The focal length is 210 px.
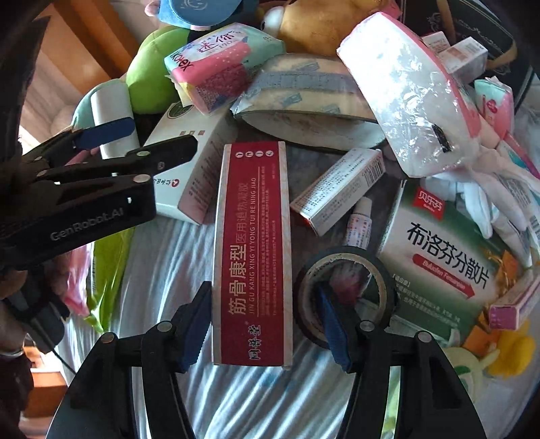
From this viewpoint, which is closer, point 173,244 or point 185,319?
point 185,319

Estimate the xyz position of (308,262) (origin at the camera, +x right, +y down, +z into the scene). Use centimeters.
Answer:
(2.1, 1.6, 10.1)

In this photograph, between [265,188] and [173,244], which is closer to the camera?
[265,188]

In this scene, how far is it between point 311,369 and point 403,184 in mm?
126

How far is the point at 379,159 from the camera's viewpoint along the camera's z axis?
0.368 feet

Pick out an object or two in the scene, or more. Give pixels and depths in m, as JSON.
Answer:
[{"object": "black tape roll", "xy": [344, 287], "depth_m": 0.098}, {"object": "long red box", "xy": [251, 253], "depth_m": 0.101}]

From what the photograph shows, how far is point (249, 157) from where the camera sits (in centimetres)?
12.0

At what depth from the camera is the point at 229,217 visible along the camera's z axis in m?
0.109

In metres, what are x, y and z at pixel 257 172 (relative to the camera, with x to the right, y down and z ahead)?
(-0.005, -0.033, 0.116)

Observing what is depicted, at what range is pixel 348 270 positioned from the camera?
0.099 m

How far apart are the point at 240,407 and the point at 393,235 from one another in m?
0.142

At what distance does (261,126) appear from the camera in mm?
140

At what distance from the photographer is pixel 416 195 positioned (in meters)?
0.103

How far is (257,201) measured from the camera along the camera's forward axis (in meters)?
0.110

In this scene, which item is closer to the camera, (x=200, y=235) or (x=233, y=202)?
(x=233, y=202)

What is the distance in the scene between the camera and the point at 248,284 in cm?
9.6

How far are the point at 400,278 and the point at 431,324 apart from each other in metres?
0.037

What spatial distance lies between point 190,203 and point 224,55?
0.107 meters
